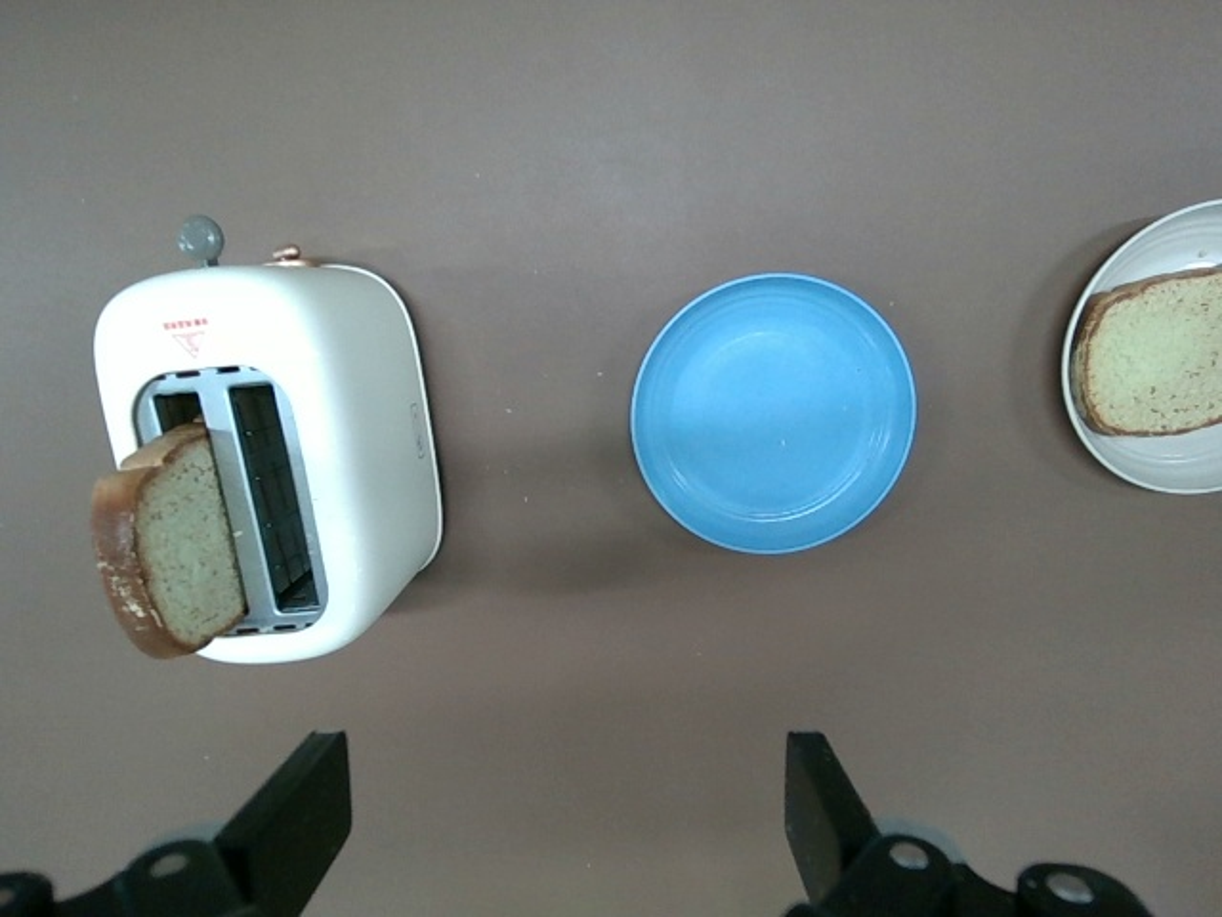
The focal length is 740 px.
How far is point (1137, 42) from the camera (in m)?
0.475
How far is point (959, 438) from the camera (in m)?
0.540
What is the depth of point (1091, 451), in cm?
51.4
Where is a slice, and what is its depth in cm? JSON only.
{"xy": [163, 539], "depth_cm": 35.2}
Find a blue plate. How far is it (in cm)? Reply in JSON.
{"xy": [774, 396], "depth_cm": 53.2}
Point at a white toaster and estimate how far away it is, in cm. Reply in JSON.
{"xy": [294, 354], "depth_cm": 38.3}
